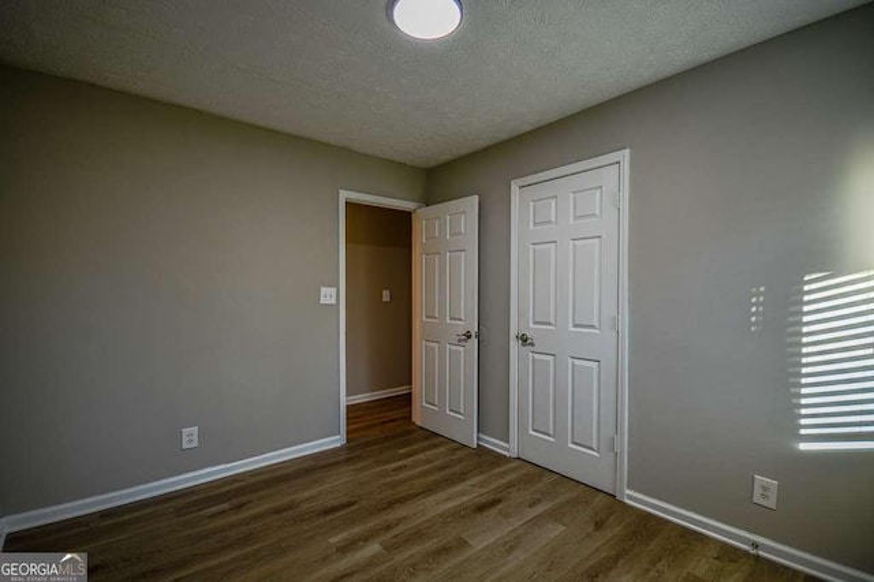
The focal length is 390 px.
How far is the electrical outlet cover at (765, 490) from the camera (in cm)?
184.7
